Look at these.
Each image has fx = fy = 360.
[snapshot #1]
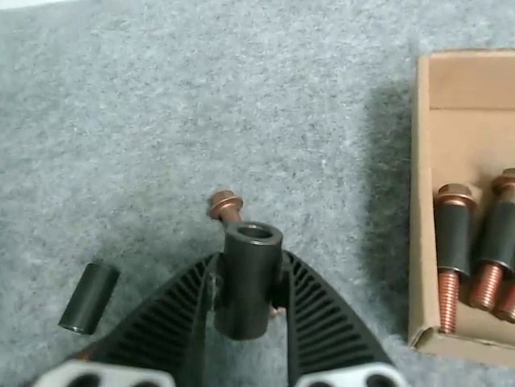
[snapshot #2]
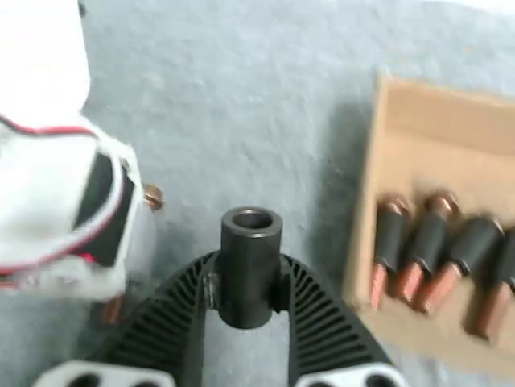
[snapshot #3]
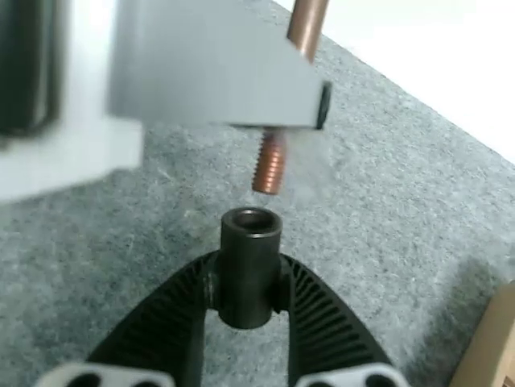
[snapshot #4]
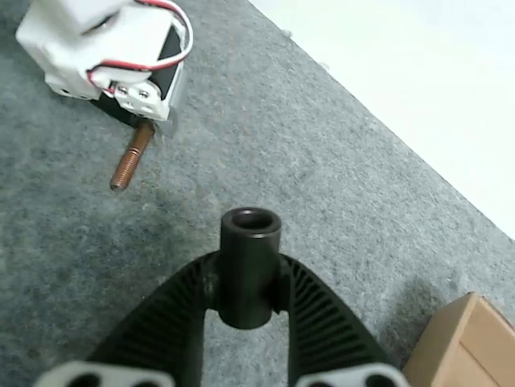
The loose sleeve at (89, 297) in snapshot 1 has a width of 0.7 inches.
